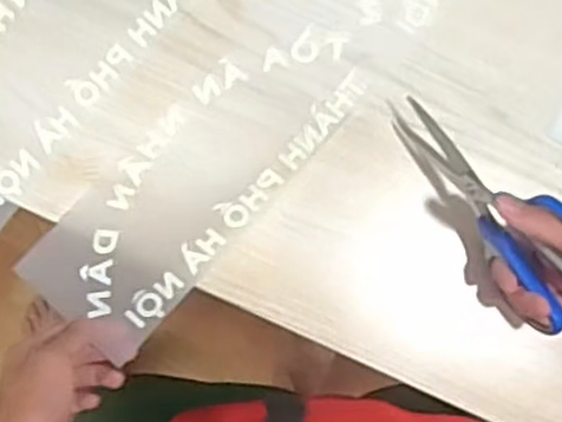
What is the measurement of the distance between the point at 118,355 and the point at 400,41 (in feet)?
1.007

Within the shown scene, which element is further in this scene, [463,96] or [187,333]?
[187,333]

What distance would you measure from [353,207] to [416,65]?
0.117 m

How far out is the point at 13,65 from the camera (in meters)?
0.611

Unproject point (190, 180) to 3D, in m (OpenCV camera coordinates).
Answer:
(-0.067, -0.023, 0.602)

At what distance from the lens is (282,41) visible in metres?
0.617

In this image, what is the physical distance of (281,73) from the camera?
61.4cm

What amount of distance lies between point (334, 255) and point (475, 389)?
0.142m

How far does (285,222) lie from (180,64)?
0.471 feet

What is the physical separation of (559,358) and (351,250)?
17.2 centimetres

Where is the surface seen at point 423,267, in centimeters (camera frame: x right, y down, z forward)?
(10.5, 4.2, 60.6)

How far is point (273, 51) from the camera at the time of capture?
0.616m

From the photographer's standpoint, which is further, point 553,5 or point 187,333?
point 187,333

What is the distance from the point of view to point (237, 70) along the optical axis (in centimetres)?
61.4

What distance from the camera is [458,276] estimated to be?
604 mm

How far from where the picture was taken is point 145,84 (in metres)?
0.611

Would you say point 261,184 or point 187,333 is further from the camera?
point 187,333

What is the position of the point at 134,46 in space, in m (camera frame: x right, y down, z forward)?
(-0.110, -0.123, 0.611)

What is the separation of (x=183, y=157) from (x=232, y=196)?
0.158ft

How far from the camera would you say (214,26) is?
61.5cm

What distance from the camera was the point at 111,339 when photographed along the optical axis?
1.784 ft
